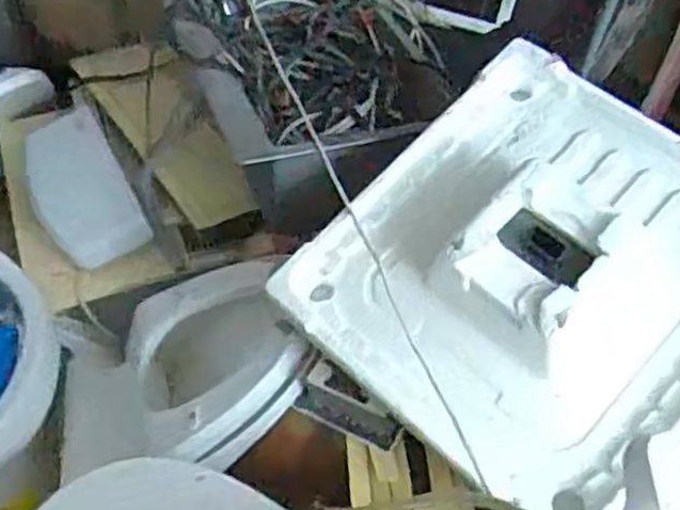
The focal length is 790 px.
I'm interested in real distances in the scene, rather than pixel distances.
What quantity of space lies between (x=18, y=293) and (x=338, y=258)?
73.0 cm

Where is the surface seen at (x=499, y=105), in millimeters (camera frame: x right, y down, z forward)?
(274, -258, 1344)

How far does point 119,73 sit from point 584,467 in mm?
1367

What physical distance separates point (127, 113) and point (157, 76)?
114mm

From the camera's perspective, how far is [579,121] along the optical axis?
130.0 cm

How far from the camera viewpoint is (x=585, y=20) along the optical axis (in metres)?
1.69

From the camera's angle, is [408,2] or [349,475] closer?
[349,475]

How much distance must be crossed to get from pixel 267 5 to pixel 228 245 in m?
0.54

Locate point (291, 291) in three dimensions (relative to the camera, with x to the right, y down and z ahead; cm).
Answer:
(-7.5, 5.8, 125.5)

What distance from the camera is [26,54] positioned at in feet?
6.88

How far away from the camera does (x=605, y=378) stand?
1085 millimetres

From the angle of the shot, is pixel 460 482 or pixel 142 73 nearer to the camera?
pixel 460 482

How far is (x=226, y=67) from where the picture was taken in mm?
1576

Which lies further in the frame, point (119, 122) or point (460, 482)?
point (119, 122)

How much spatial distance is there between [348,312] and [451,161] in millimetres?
312

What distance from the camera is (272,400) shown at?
1271mm

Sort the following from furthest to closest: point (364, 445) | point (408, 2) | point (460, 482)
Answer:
1. point (408, 2)
2. point (364, 445)
3. point (460, 482)

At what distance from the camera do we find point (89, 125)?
72.13 inches

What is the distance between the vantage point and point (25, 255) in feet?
5.64

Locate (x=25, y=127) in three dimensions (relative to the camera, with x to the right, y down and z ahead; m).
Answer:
(-0.792, -0.322, 2.040)

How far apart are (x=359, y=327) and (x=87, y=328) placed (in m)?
0.69

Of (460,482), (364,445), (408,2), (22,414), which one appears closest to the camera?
(460,482)

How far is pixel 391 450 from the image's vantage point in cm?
122.7
